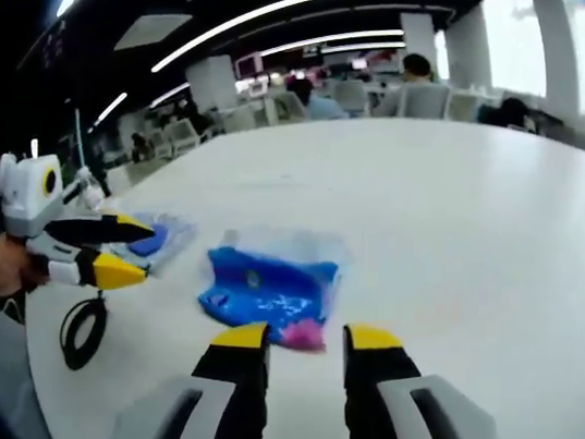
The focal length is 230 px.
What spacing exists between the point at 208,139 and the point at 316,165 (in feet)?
10.712

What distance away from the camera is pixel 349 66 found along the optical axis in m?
4.593

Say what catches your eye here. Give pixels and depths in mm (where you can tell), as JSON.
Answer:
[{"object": "packet", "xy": [265, 280], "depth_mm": 203}, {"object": "black coiled cable", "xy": [81, 330]}]

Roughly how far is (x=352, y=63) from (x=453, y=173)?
571.1cm

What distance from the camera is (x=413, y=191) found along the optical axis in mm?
312

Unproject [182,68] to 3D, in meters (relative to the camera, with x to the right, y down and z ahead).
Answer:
(-2.921, -3.965, 4.587)

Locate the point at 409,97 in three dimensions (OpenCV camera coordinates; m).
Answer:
(0.767, -0.822, 1.244)

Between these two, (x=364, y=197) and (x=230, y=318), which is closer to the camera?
(x=230, y=318)

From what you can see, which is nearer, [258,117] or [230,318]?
[230,318]

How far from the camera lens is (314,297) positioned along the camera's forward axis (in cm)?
18.0

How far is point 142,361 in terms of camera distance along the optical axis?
161mm

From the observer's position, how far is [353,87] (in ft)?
8.338

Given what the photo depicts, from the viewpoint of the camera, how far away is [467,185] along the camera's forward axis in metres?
0.293

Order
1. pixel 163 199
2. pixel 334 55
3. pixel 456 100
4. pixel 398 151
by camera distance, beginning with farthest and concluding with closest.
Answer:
pixel 334 55
pixel 456 100
pixel 163 199
pixel 398 151

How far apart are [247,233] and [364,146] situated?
0.368 meters

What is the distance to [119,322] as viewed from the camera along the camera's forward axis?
8.07 inches

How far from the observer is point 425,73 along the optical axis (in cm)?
112.4

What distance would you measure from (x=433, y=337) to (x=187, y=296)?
9.58 inches
